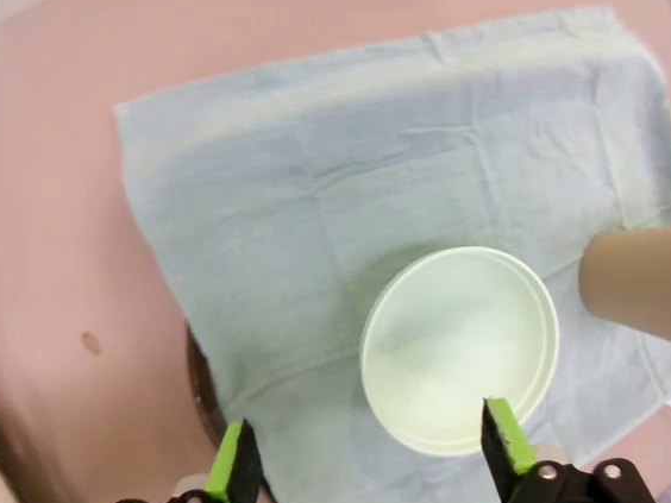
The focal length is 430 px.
Not the pixel distance, the real one: how far is the spot at 51,12 from the bowl at 458,349? A rough figure will do.

about 321 mm

Which is more close to camera, the spot at 263,134 or the spot at 582,302?

the spot at 263,134

Would you say the spot at 51,12 lies more than 480 mm from where the camera is? True or false?

false

Where along the depth axis is the spot at 446,23, counting from the camera? A rough figure will do.

about 268 mm

Using depth, how far is the spot at 446,23 from the spot at 483,316? A rough figure will do.

about 201 mm

Tell me the distance between the spot at 263,134 and the spot at 582,302. A rough figure will do.

about 242 mm

How far away from the viewer does the bowl at 458,349 sit? A rough figure will do.

about 238 mm

